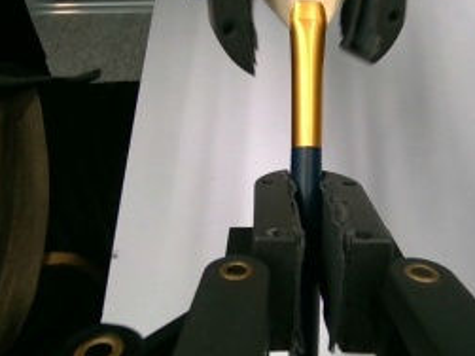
From where this photo was taken, how far away is the gold ferrule?
Maybe 8.9 cm.
What's the end-to-end length of the gold ferrule?
Roughly 3.1 cm at its longest.
